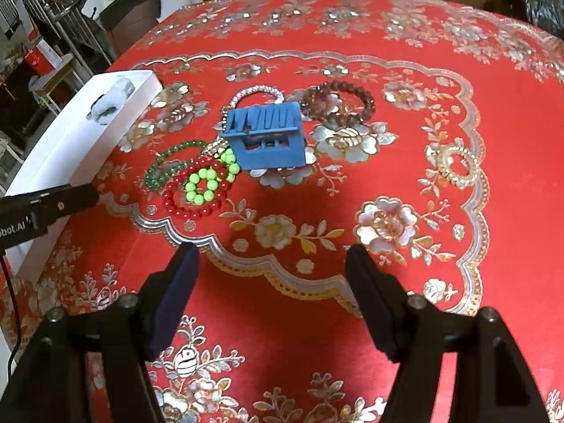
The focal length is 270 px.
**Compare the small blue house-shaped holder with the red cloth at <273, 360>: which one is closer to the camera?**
the red cloth

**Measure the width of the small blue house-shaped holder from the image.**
about 6.2 cm

